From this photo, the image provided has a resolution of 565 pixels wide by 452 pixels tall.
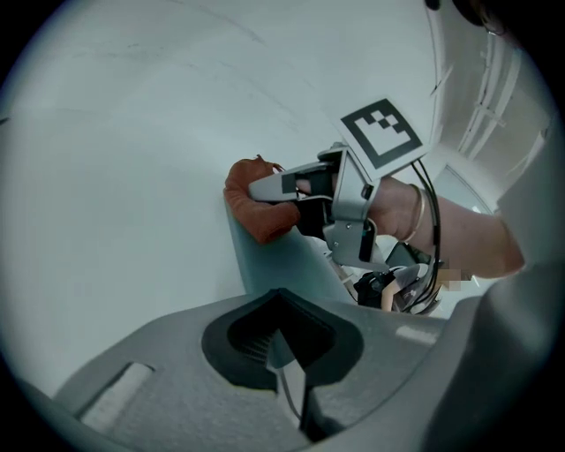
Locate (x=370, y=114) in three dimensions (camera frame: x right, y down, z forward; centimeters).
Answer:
(6.9, -8.7, 7.5)

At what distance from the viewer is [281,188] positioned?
133 mm

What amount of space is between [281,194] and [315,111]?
456mm

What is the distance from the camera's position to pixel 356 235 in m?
0.111

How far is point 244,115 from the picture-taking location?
0.306 meters

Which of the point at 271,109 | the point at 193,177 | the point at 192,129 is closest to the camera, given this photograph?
the point at 193,177

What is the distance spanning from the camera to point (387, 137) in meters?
0.074

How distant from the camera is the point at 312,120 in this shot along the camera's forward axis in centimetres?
40.1

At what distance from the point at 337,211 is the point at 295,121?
0.436 m

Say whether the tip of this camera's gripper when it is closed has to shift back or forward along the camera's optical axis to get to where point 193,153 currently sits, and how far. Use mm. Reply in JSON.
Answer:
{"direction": "forward", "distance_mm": 121}

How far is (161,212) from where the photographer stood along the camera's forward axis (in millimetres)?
113

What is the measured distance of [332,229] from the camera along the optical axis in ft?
0.433

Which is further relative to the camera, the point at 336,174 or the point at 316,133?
the point at 316,133

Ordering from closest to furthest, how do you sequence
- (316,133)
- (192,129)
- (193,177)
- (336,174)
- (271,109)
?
(336,174) → (193,177) → (192,129) → (271,109) → (316,133)

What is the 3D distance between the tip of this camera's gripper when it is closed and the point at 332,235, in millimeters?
64

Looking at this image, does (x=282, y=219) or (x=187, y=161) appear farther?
(x=187, y=161)

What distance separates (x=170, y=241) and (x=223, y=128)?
0.358 metres

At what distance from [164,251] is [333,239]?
15.8cm

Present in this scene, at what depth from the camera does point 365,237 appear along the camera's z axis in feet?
0.391

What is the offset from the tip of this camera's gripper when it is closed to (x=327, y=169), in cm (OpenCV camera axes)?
(3.4, -10.4, 0.3)

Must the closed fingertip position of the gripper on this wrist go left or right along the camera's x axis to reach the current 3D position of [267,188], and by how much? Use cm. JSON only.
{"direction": "left", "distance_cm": 2.5}

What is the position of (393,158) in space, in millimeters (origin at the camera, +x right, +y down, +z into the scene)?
(81, -48, 75)

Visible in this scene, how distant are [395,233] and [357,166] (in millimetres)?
85

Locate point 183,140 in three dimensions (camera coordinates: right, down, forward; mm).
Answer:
(-229, -194, 236)

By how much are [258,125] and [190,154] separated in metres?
0.234

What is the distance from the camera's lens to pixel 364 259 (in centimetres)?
12.1

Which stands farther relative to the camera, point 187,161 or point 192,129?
point 192,129
